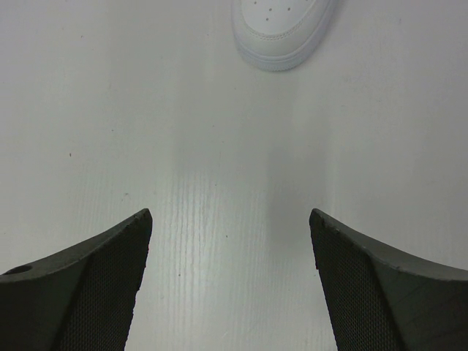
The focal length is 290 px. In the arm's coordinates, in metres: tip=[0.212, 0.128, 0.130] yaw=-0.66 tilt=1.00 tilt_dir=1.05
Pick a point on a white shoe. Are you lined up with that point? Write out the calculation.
White shoe: at (276, 32)
Where the gripper would land if lowered straight down: (258, 213)
Offset right in the image ≈ 0.024 m
Offset up in the image ≈ 0.145 m
Image right, in the arm's axes = (cos(yaw), sin(yaw)) = (cos(-0.66), sin(-0.66)) = (0.790, -0.613)
Image up, in the arm's axes = (-sin(yaw), cos(yaw)) = (0.613, 0.790)
Move = offset right * image right + offset up * image up = 0.024 * (0.790, -0.613) + 0.145 * (0.613, 0.790) = (0.108, 0.100) m
Target = tip + move = (0.212, 0.128) + (0.108, 0.100) = (0.320, 0.228) m
Distance to move = sqrt(0.108^2 + 0.100^2) = 0.147 m
Lined up (within 0.02 m)? 0.147 >= 0.02, so no
